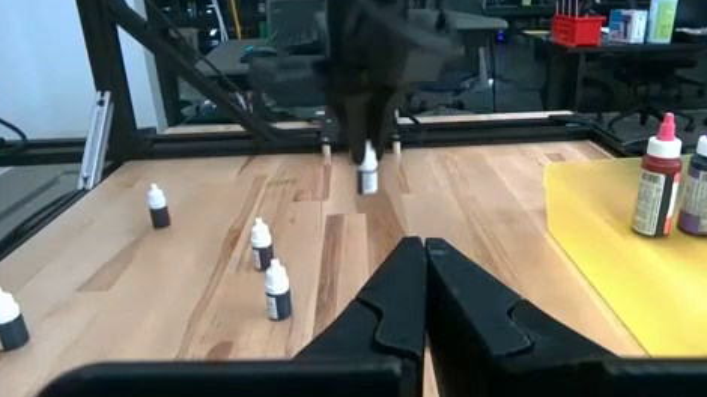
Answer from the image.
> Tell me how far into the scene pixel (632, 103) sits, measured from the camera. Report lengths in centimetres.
approximately 302 cm
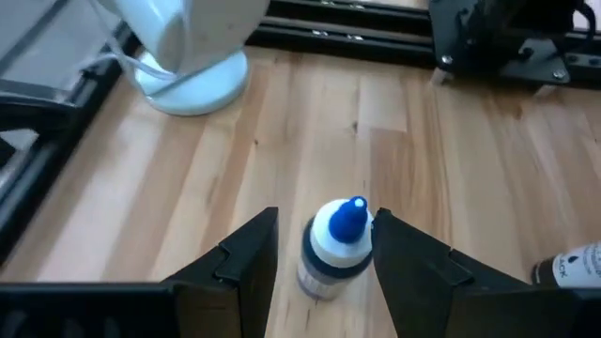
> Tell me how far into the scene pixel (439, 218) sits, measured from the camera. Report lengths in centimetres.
approximately 24 cm
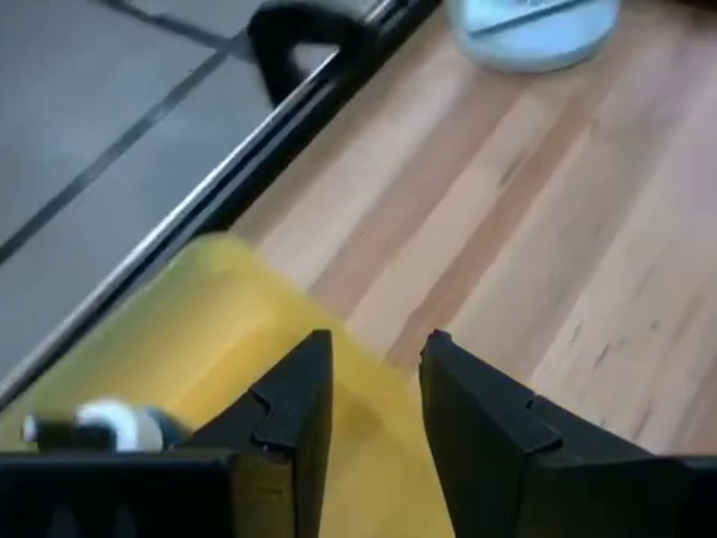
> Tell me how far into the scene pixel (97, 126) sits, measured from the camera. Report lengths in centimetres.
approximately 176 cm
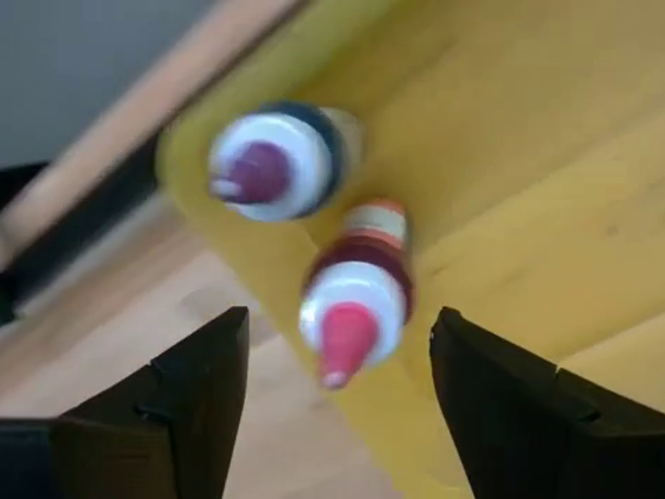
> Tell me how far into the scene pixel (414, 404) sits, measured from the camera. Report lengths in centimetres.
approximately 24 cm
